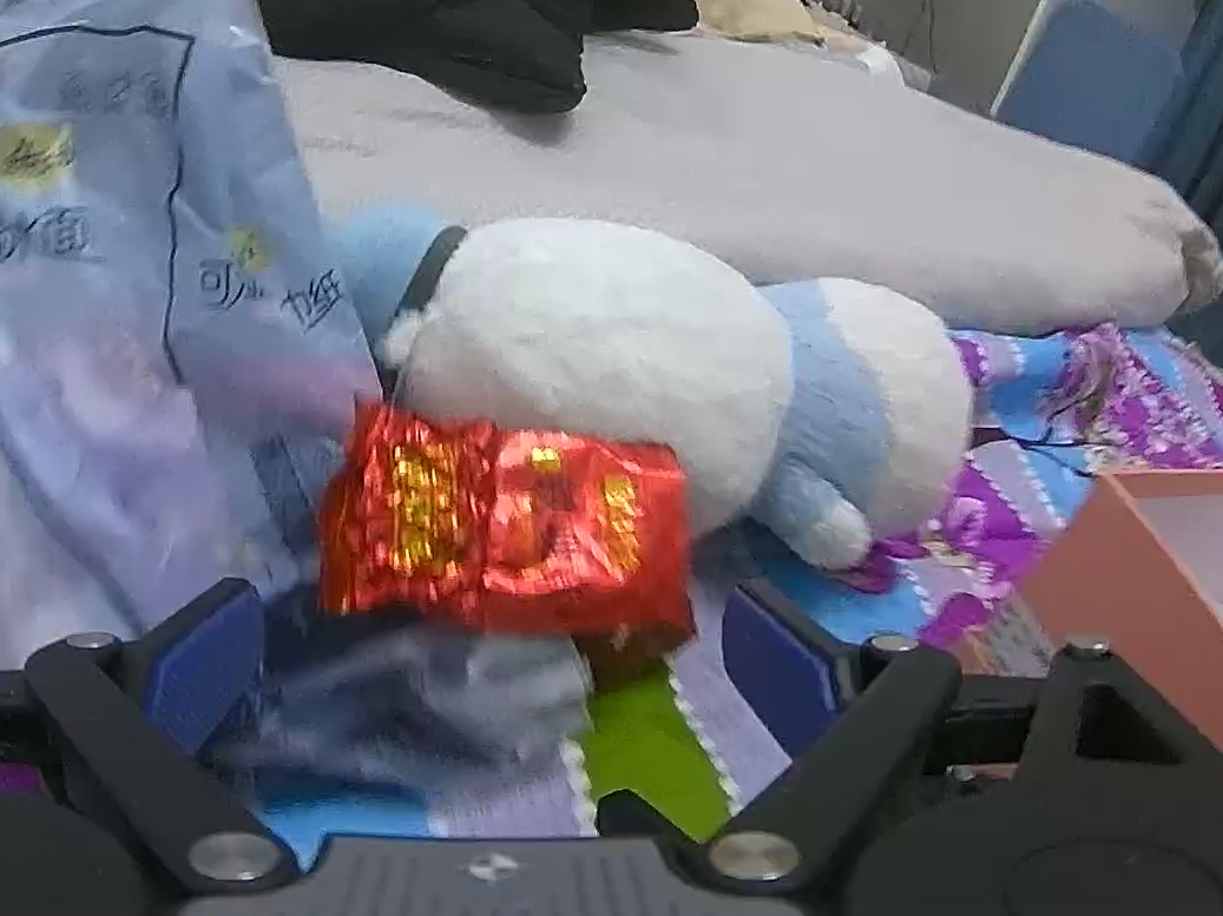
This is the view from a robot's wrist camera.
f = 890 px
The red snack packet, as compared with the white-and-blue plush toy, is found further to the left in the image.
In image terms, the vertical direction the red snack packet must move to reach the pale blue plastic bag seen at <116, 354> is up.
To reach the pale blue plastic bag seen at <116, 354>, the white-and-blue plush toy would have to move horizontally in the image, toward the left.
